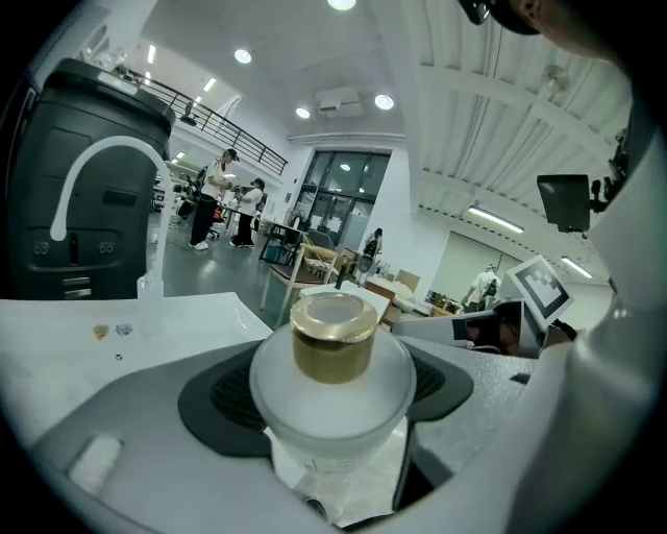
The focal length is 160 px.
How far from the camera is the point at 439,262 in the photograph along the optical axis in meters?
3.87

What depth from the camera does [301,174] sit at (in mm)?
5829

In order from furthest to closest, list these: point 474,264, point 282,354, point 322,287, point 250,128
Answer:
point 250,128 → point 474,264 → point 322,287 → point 282,354

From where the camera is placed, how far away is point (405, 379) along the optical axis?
66 mm

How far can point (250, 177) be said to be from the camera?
5.02 metres

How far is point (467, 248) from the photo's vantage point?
357.3 cm

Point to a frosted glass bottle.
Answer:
(330, 387)

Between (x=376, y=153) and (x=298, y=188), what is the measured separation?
3.27 m

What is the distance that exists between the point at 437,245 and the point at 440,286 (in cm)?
113.7

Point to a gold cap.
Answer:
(334, 336)

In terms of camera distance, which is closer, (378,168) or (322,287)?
(322,287)

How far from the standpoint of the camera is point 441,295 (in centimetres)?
373.8

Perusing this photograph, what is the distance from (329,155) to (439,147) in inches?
195.86

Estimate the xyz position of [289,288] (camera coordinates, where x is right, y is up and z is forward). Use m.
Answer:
(-0.298, -0.174, 1.065)

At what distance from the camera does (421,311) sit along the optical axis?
3.78m

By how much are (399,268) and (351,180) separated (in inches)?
136.34

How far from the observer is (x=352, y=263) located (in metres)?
4.25

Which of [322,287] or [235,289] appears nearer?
[322,287]

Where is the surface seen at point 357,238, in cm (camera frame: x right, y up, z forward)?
(85.4, 82.8, 511.7)
